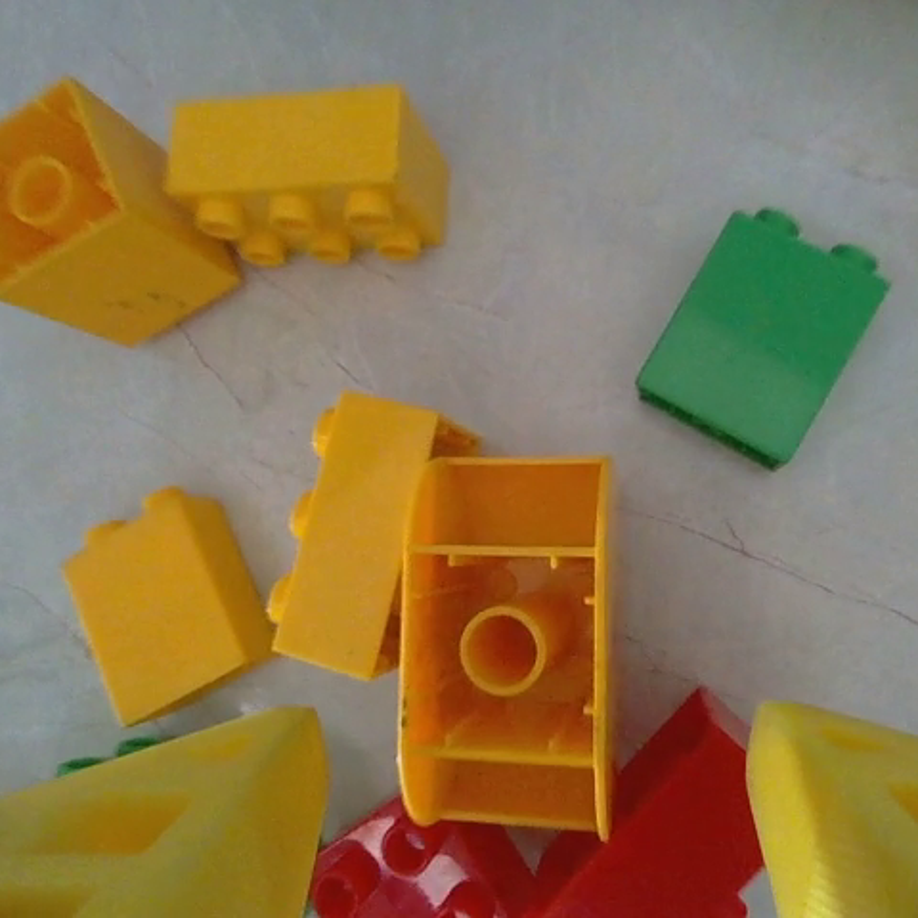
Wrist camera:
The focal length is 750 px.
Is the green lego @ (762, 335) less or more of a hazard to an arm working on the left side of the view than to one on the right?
Less

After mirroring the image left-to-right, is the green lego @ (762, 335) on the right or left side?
Left

